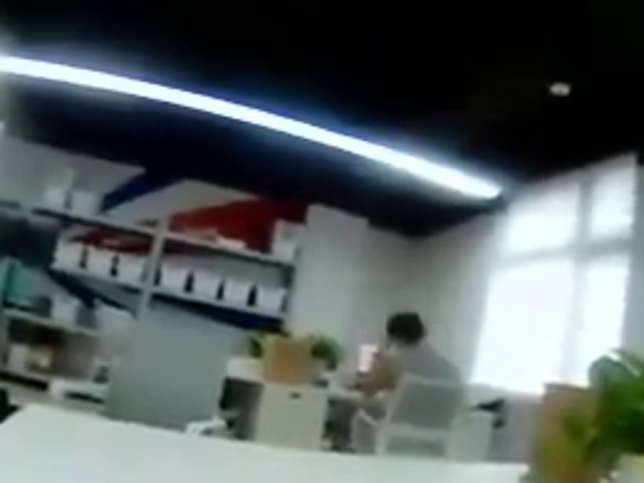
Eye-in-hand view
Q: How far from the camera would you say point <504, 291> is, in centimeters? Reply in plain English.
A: The distance between the camera and point <504, 291> comes out to 419 centimeters.
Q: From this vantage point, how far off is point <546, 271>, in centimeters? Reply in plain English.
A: Point <546, 271> lies at roughly 371 centimeters from the camera.
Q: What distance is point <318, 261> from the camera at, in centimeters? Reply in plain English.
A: Relative to the camera, point <318, 261> sits at a depth of 549 centimeters.
